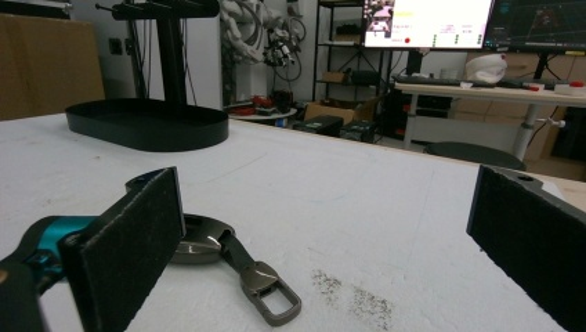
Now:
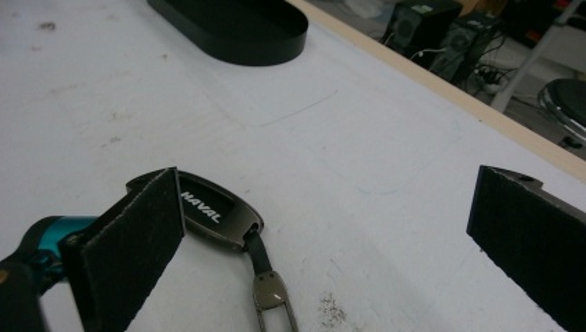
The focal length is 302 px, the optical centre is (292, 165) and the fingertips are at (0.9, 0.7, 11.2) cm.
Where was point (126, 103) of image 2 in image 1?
[61, 191]
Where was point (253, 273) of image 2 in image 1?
[236, 274]
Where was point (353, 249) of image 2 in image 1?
[325, 237]
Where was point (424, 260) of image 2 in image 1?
[389, 230]
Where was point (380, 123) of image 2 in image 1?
[311, 163]
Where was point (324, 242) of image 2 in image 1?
[297, 239]
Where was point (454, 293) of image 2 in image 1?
[423, 243]
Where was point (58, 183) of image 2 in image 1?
out of view
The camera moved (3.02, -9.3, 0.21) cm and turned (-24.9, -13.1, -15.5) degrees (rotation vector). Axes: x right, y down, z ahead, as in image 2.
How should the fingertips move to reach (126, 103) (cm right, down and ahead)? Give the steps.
Same point in image 1: (61, 191)
Lens distortion: small
With the camera's turn undone = (61, 191) rotated by (24.9, 13.1, 15.5) degrees = (158, 9)
Disparity in y = 9 − 103 = -94 px
Pixels from centre = 9 − 165 = -156 px
Depth = (focal length × move down − pixels from centre × move ahead) / disparity = (302 × (-9.3) − (-156) × 0.21) / (-94) = (-2808.6 − (-32.76)) / (-94) = -2775.84 / (-94) = 29.5 cm
Right of the camera ≈ -16.4 cm
Down from the camera ≈ -6.2 cm
From the fingertips = (right, down, depth) − fingertips = (-16.4, -6.2, 29.5) − (0.9, 0.7, 11.2) = (-17.3, -6.9, 18.3) cm
Would closing now pinch that exact spot? no
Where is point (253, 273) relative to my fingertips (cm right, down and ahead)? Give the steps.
Same point in image 1: (236, 274)
Lens distortion: small
With the camera's turn undone = (236, 274) rotated by (24.9, 13.1, 15.5) degrees = (299, 130)
Disparity in y = 130 − 273 = -143 px
Pixels from centre = 130 − 165 = -35 px
Depth = (focal length × move down − pixels from centre × move ahead) / disparity = (302 × (-9.3) − (-35) × 0.21) / (-143) = (-2808.6 − (-7.35)) / (-143) = -2801.25 / (-143) = 19.6 cm
Right of the camera = (x − centre x) × depth / focal length = (253 − 292) × 19.6 / 302 = -2.5 cm
Down from the camera = (y − centre y) × depth / focal length = (273 − 165) × 19.6 / 302 = 7.0 cm
From the fingertips = (right, down, depth) − fingertips = (-2.5, 7.0, 19.6) − (0.9, 0.7, 11.2) = (-3.4, 6.3, 8.4) cm
Would closing now pinch that exact spot? no
